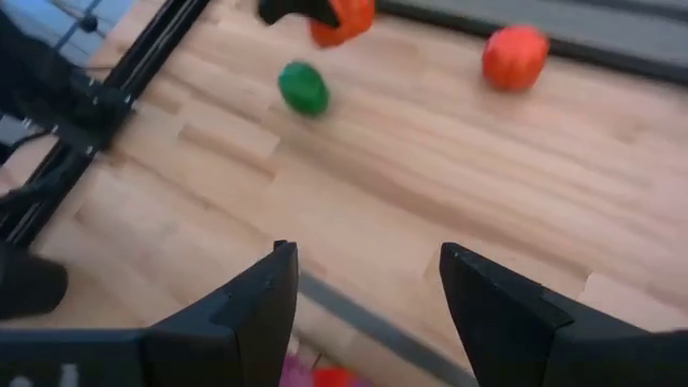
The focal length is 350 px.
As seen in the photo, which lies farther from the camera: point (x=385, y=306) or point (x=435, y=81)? point (x=435, y=81)
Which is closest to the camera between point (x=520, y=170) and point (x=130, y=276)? point (x=520, y=170)
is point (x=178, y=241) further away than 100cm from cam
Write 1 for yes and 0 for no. 0
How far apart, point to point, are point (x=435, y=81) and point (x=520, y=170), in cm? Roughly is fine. 17
